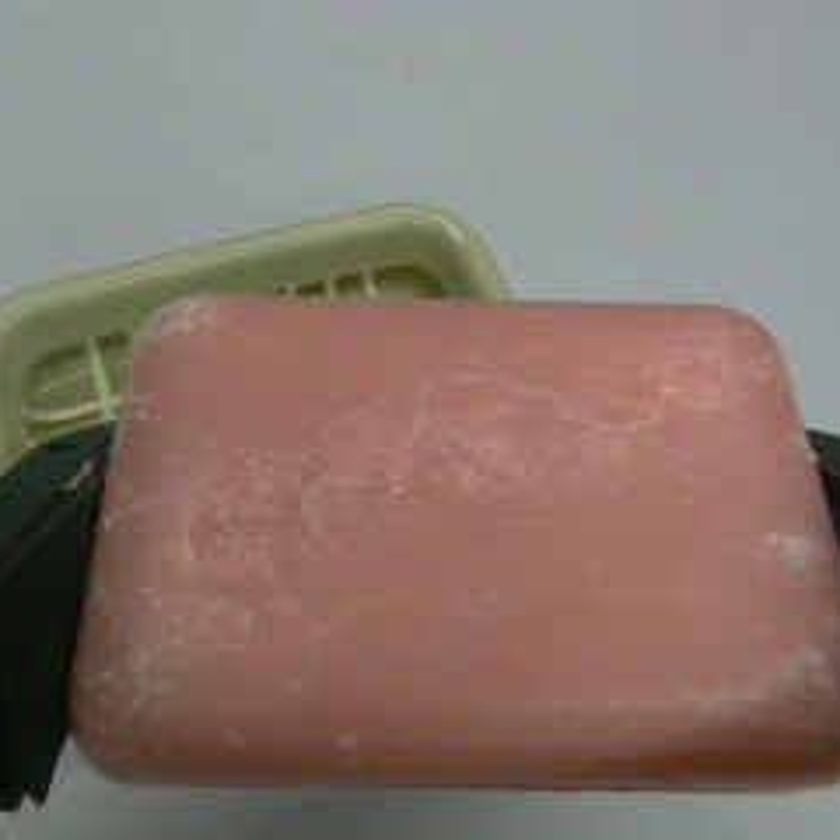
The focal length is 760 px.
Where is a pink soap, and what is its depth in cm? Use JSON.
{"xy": [470, 568], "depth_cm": 6.9}
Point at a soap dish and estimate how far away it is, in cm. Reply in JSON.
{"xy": [43, 348], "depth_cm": 17.2}
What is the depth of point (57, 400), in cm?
17.6
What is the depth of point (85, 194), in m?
0.222
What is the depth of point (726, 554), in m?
0.071
